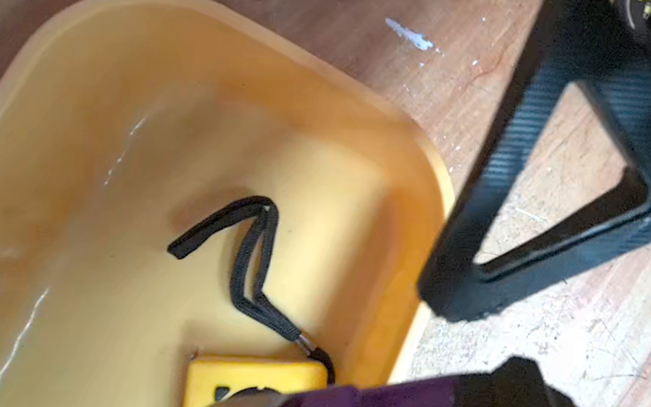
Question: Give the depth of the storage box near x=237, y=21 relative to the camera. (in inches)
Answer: 8.5

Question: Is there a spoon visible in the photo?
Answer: No, there is no spoon visible in the photo.

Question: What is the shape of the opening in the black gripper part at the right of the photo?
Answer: Roughly triangular

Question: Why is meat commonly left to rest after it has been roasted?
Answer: Resting allows the juices to redistribute so that the meat remains moist when it is carved.

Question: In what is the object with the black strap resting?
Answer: In a yellow-orange plastic container

